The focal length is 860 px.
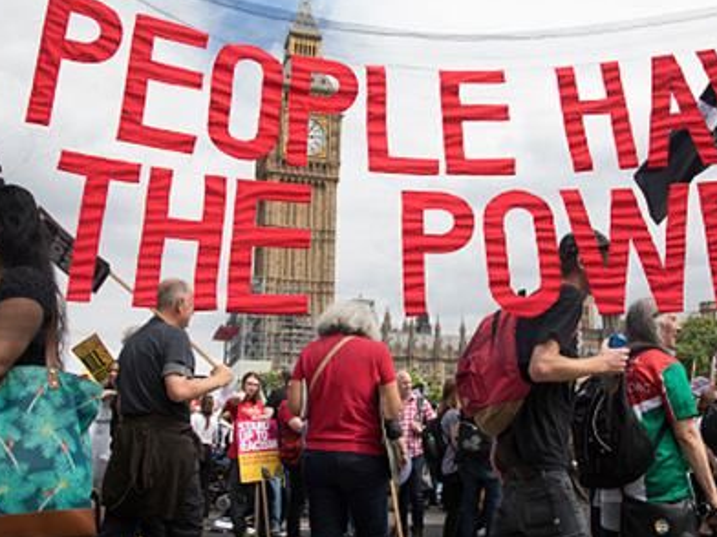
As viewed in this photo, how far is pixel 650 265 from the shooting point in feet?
14.9

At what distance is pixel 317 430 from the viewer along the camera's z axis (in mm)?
4634

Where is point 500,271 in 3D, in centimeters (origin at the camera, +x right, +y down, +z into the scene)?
(73, 1, 440)

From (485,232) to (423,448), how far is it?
7.00m

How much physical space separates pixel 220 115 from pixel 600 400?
2.44m

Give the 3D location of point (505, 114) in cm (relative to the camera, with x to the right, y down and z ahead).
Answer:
(82, -86, 471)

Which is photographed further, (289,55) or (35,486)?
(289,55)

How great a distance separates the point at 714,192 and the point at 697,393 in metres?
6.25

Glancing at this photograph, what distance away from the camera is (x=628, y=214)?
14.8 feet

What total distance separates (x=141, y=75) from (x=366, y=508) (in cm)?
252

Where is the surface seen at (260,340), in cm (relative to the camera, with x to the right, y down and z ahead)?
(-752, 558, 6715)

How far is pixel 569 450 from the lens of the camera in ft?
12.6

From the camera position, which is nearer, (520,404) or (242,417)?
(520,404)

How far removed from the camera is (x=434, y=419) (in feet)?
36.0

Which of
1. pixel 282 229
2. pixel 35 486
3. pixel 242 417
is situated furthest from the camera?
pixel 242 417

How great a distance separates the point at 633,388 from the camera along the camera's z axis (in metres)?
3.76

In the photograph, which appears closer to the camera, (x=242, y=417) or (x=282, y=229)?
(x=282, y=229)

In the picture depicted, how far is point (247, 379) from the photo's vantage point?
417 inches

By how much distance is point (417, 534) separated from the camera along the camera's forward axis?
10.1 metres

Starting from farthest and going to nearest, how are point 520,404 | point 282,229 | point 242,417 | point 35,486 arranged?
point 242,417 → point 282,229 → point 520,404 → point 35,486

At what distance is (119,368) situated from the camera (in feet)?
16.8

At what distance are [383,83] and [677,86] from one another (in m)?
1.66

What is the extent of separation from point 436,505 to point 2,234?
47.2 feet
